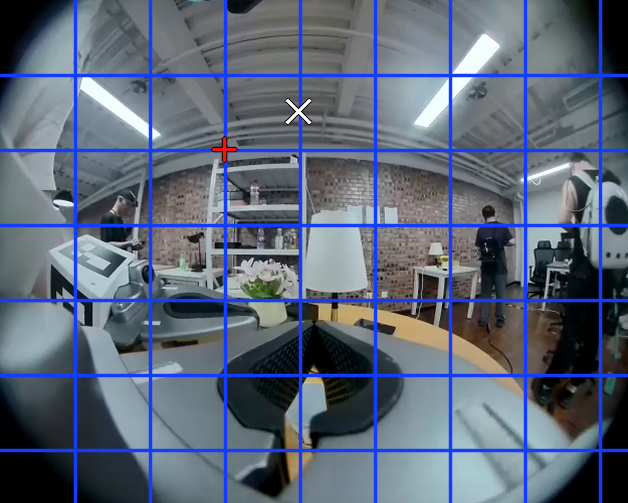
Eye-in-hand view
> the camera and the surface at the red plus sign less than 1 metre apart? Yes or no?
no
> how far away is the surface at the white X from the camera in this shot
1.65 metres
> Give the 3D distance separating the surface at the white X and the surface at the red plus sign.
1.27 metres
